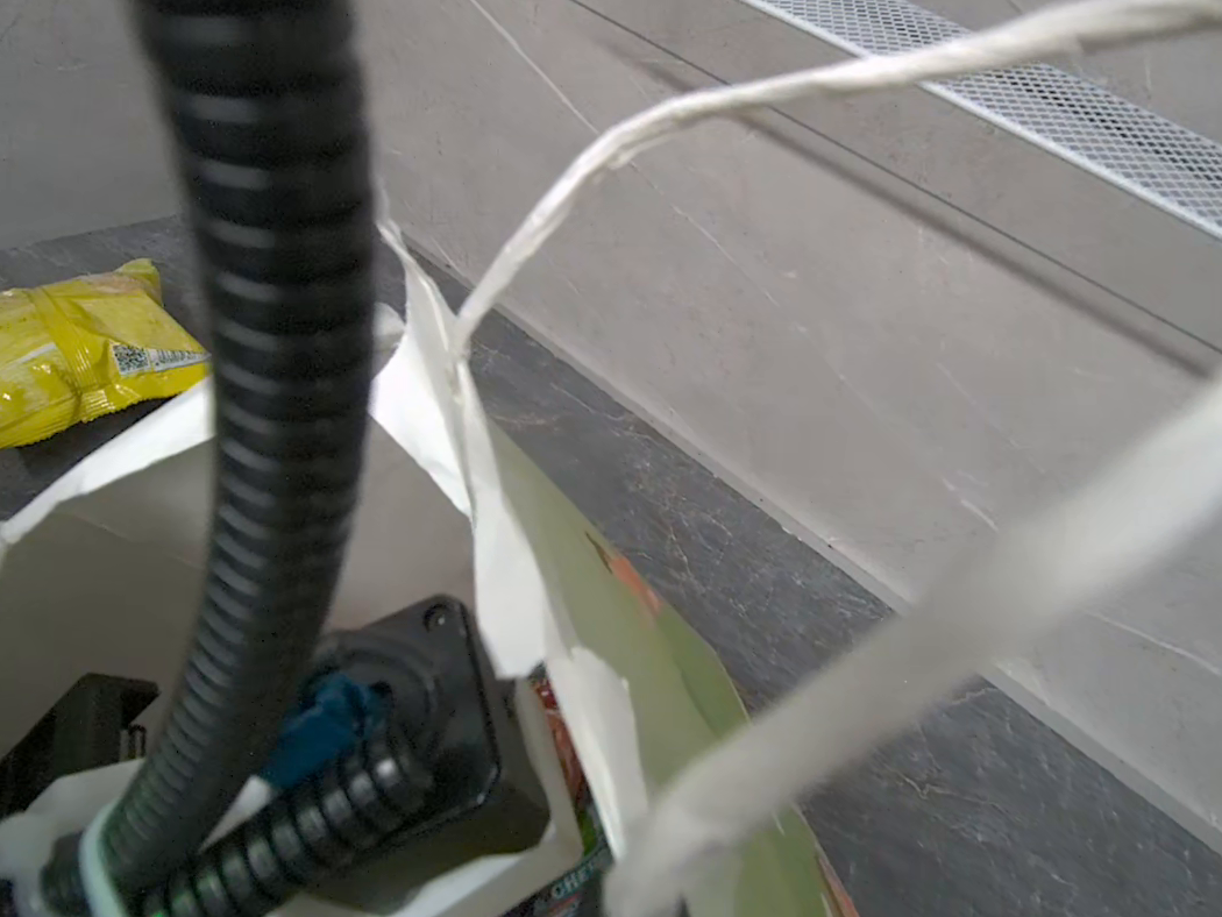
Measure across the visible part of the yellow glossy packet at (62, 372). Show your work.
Real span ≈ 8.1 cm
Edge pixels: (45, 286), (73, 423)
Span in the image = √((73 − 45)² + (423 − 286)²) = 140 px
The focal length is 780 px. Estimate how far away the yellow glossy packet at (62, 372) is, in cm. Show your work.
Depth = focal length × real span ÷ span in the image = 780 × 8.1 ÷ 140 = 45.1 cm
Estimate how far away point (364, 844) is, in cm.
9.3
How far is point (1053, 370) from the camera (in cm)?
45.3
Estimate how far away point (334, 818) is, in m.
0.09
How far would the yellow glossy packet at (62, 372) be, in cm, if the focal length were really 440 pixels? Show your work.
Depth = focal length × real span ÷ span in the image = 440 × 8.1 ÷ 140 = 25.5 cm
